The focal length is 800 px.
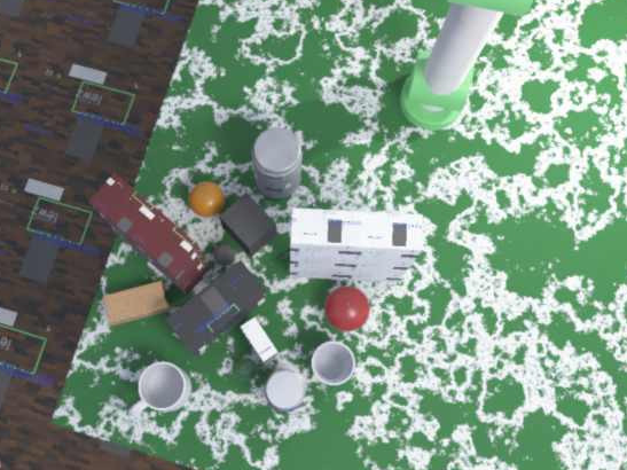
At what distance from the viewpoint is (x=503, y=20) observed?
5.141 ft

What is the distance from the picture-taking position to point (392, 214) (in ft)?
3.91

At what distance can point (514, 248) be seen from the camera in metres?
1.46

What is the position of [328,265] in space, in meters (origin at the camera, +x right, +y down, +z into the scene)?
(0.024, 0.050, 1.320)

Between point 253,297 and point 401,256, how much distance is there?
0.26 m

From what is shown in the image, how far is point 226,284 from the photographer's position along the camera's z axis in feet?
4.36

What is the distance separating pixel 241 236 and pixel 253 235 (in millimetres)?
22

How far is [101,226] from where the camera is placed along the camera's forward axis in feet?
7.17

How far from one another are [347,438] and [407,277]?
0.983ft

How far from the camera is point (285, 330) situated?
1411 mm

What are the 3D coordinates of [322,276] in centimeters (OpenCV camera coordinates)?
(1.6, 7.4, 142.0)

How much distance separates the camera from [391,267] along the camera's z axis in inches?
51.65

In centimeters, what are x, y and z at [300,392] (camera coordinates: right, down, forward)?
(-2.0, 25.0, 126.7)

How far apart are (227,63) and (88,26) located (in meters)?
0.99

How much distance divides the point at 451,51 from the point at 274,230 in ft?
1.43

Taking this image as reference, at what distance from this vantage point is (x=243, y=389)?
1.39 m

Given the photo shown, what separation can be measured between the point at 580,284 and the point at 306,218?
0.56 meters

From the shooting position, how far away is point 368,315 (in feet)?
4.52
